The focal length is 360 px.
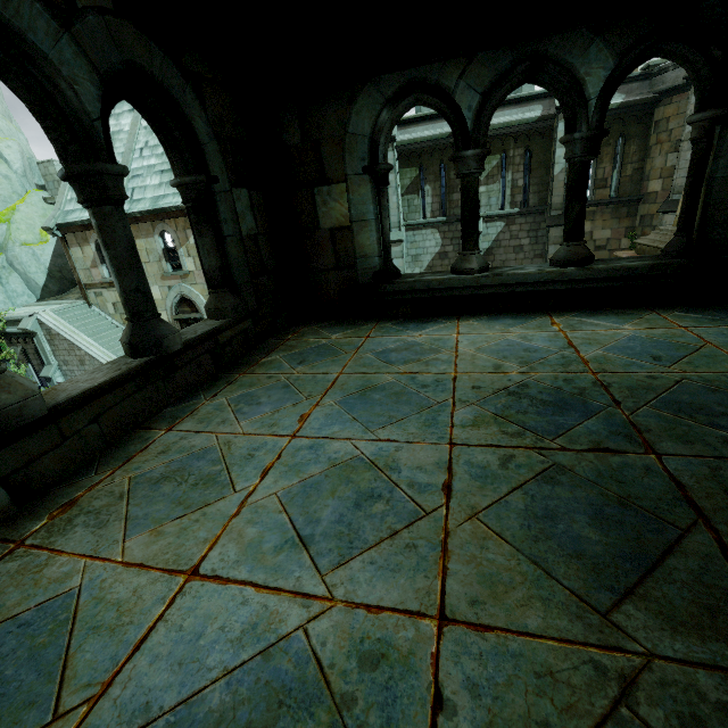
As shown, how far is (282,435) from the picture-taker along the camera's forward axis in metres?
2.09

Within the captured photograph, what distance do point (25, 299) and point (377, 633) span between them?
95.4ft

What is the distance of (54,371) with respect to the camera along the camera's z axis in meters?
18.0

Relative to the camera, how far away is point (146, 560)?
137cm

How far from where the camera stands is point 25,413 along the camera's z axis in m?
1.74

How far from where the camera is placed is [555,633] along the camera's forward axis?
0.99m

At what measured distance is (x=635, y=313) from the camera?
3338 millimetres

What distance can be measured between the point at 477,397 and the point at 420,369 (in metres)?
0.59

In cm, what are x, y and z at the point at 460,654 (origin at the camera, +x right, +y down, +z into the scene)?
(26, 77, 97)

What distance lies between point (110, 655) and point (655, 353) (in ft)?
10.7

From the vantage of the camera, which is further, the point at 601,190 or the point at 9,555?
the point at 601,190

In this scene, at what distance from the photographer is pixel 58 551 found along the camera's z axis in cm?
146

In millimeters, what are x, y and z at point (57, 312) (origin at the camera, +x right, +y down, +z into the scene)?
(-15238, -2573, 18094)

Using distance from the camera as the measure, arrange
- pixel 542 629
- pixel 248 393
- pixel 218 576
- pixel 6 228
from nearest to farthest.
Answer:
1. pixel 542 629
2. pixel 218 576
3. pixel 248 393
4. pixel 6 228

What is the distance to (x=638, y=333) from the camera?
2.88 m

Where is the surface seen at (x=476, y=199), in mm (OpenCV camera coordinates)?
(1112, -1631, 3611)

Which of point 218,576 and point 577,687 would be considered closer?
point 577,687

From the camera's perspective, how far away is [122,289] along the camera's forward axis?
2410 mm

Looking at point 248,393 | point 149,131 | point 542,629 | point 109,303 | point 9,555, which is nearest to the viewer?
point 542,629

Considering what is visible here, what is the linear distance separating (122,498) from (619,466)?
224 cm

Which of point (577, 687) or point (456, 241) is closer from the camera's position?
point (577, 687)

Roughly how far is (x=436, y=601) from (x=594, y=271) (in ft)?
11.3

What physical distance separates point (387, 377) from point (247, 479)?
4.12 ft
